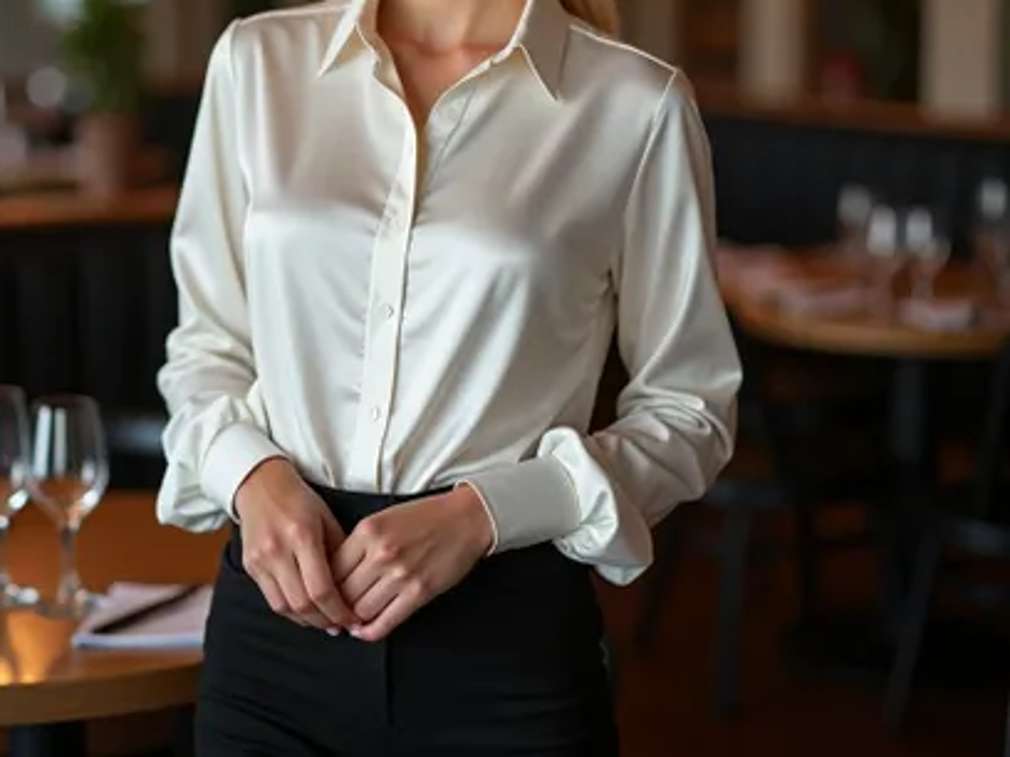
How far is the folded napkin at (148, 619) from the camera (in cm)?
257.6
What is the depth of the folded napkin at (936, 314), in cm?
504.3
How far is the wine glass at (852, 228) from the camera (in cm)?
616.0
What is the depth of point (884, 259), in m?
5.469
